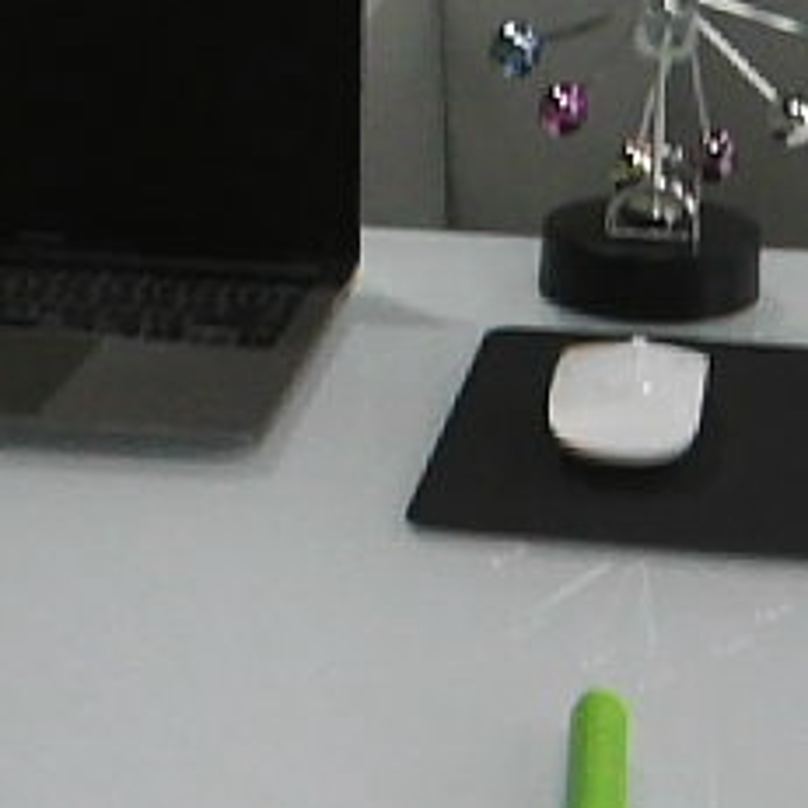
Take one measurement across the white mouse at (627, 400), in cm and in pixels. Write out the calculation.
Real size ≈ 5.6 cm
Opposite edges: (550, 400), (701, 400)
Size in pixels = 701 - 550 = 151 px
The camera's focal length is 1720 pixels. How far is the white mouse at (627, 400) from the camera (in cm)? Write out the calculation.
Depth = focal length · real size / size in pixels = 1720 · 5.6 / 151 = 63.8 cm
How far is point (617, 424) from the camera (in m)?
0.63
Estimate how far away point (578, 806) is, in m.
0.43
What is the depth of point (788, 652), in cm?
52.4
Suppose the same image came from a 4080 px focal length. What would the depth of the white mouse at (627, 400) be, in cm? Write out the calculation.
Depth = focal length · real size / size in pixels = 4080 · 5.6 / 151 = 151.3 cm
